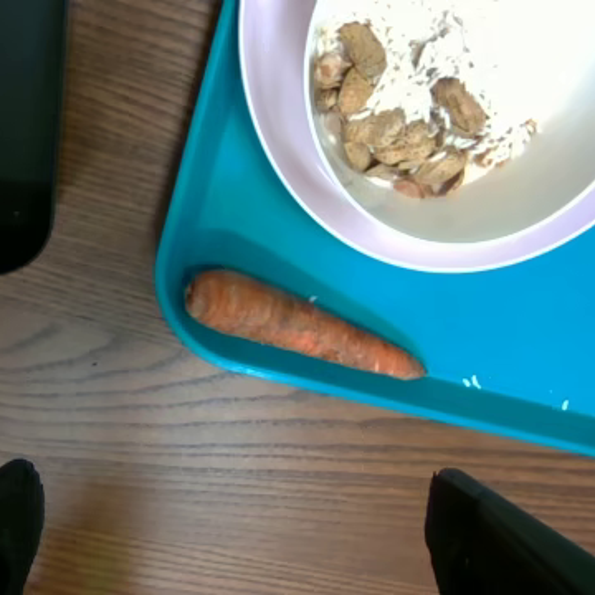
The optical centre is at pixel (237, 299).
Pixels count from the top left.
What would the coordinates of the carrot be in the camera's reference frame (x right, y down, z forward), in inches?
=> 0.1, 0.2, 8.8
